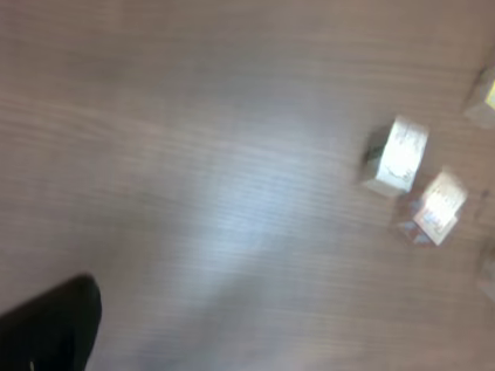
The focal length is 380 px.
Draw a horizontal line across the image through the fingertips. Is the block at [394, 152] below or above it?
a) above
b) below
a)
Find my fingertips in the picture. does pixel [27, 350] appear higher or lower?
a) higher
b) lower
b)
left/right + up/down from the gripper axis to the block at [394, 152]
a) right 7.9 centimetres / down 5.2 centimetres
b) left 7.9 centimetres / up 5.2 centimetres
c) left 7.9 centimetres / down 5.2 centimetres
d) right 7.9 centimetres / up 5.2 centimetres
a)
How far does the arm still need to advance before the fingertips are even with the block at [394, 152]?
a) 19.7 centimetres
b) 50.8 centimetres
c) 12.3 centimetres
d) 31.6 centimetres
a)
